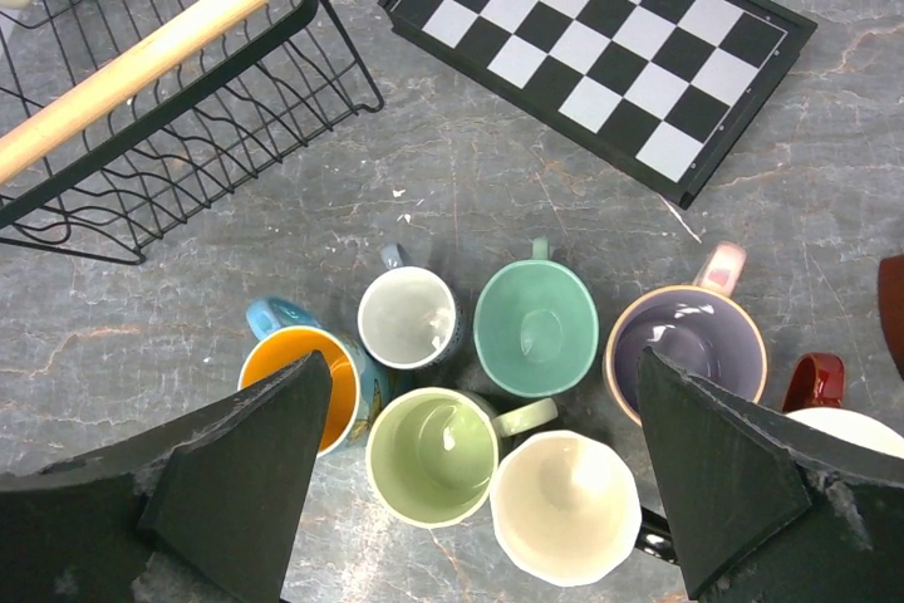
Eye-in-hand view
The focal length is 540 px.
[request] If you stood beside the camera facing the same way as the lens, which side is the red cup @ (816, 386) on, left or right?
[reply] right
[request] Would a sideways shift to the camera's right take the gripper away from or toward the white cup @ (409, 319)?
[reply] away from
[request] In which direction, leftward or rightward from the camera, would a sideways sweep of the green cup @ (535, 310) bring it into contact with the red cup @ (816, 386)?
[reply] rightward
